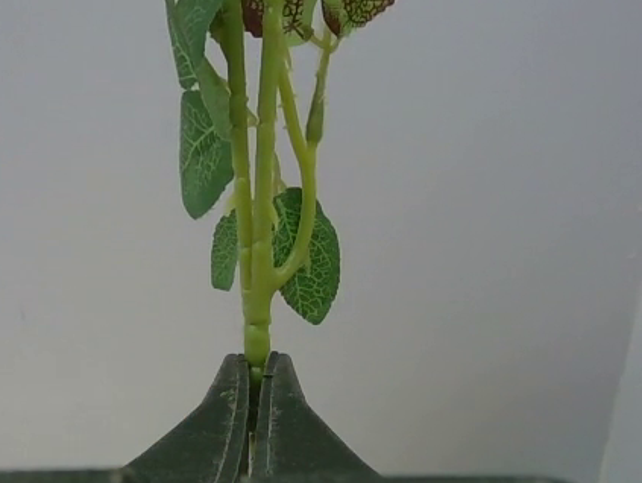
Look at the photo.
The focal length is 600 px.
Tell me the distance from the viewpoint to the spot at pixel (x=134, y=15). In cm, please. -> 41.6 cm
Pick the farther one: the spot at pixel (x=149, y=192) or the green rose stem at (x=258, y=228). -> the spot at pixel (x=149, y=192)
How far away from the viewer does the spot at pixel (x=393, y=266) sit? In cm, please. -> 50.2 cm
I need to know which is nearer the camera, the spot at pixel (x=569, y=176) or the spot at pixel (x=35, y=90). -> the spot at pixel (x=35, y=90)
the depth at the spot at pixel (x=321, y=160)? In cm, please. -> 46.4 cm
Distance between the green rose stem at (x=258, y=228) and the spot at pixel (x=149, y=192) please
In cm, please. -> 33.7 cm
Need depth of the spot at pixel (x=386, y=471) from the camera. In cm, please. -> 57.1 cm
